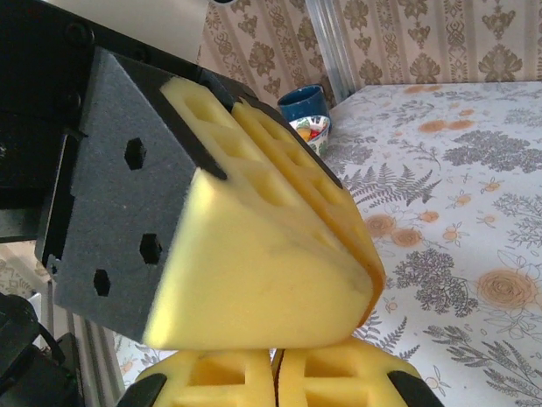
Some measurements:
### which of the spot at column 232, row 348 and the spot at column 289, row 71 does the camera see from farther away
the spot at column 289, row 71

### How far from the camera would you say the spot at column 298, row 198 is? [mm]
around 70 mm

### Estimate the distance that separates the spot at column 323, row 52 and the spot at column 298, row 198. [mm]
around 834 mm

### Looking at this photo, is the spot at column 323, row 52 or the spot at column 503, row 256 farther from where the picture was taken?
the spot at column 323, row 52

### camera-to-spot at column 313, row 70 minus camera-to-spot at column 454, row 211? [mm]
around 448 mm

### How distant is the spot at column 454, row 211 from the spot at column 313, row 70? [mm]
around 565 mm

